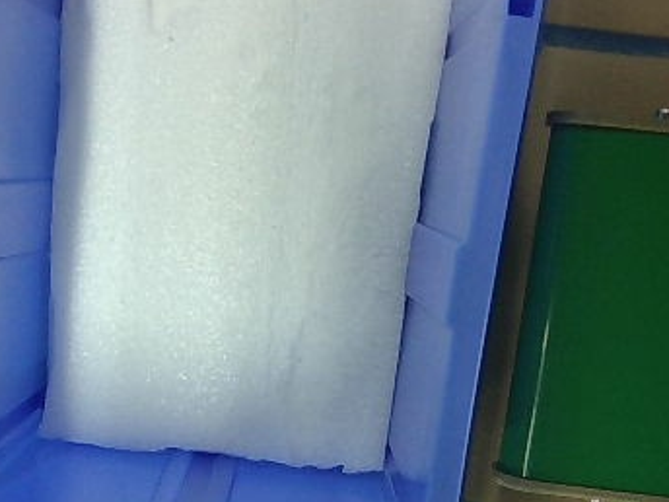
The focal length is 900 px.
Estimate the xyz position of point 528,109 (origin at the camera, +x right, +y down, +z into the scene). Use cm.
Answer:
(9.1, -6.6, 45.0)

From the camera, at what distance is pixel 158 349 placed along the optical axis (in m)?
0.419

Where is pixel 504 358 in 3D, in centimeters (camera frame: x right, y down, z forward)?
(8.3, 5.4, 45.1)

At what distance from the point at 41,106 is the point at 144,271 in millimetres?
86

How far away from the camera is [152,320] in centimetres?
41.8

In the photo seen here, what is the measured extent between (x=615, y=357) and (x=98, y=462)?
0.232m

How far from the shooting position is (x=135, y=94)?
1.350ft

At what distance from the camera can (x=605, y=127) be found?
0.380m

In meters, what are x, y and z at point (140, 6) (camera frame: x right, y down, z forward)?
(-0.087, -0.109, 0.410)

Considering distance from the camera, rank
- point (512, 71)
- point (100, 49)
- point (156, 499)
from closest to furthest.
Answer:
1. point (512, 71)
2. point (156, 499)
3. point (100, 49)

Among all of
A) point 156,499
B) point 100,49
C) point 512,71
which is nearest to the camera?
point 512,71

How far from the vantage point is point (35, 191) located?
1.288ft

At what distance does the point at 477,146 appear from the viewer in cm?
32.3

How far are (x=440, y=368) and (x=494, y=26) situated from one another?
119 millimetres

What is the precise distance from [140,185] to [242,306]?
0.239 ft

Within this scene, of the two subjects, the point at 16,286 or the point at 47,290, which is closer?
the point at 16,286

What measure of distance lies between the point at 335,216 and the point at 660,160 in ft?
0.447

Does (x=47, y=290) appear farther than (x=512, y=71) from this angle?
Yes

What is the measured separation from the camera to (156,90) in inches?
16.21

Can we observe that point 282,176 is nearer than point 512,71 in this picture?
No

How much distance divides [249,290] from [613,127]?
0.169 meters

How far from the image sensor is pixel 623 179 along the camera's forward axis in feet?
1.252

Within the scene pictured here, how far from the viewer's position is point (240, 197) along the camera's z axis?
1.367 feet
